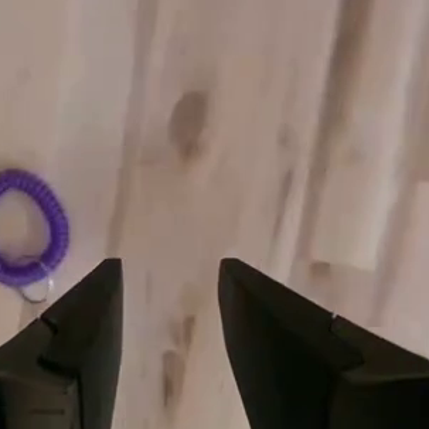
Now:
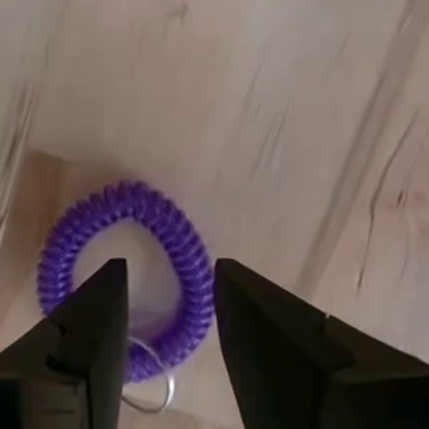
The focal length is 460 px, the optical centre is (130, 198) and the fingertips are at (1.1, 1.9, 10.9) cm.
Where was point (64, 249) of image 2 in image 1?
out of view
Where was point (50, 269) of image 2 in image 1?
out of view
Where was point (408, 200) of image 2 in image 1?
[159, 157]
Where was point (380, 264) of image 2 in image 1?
[155, 194]
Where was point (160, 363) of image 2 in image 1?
[46, 269]
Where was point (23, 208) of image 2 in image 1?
out of view
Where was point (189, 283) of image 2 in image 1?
[53, 222]
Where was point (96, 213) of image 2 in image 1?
out of view
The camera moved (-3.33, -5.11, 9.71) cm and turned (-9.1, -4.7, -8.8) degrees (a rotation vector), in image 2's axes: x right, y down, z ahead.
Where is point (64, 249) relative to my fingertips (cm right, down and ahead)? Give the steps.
In image 1: out of view, so can't triangulate
Depth ≈ 12.1 cm
Right of the camera = (x - centre x) · depth / focal length = (64 - 130) · 12.1 / 460 = -1.7 cm
Down from the camera = (y - centre y) · depth / focal length = (249 - 198) · 12.1 / 460 = 1.3 cm
From the fingertips = (right, down, depth) - fingertips = (-1.7, 1.3, 12.1) - (1.1, 1.9, 10.9) = (-2.8, -0.6, 1.2) cm
Would closing now pinch that exact spot? maybe
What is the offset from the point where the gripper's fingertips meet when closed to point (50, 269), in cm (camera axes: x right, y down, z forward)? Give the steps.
In image 1: out of view, so can't triangulate
Depth ≈ 12.2 cm
Right of the camera = (x - centre x) · depth / focal length = (50 - 130) · 12.2 / 460 = -2.1 cm
Down from the camera = (y - centre y) · depth / focal length = (269 - 198) · 12.2 / 460 = 1.9 cm
From the fingertips = (right, down, depth) - fingertips = (-2.1, 1.9, 12.2) - (1.1, 1.9, 10.9) = (-3.2, 0.0, 1.3) cm
Would closing now pinch that exact spot? maybe
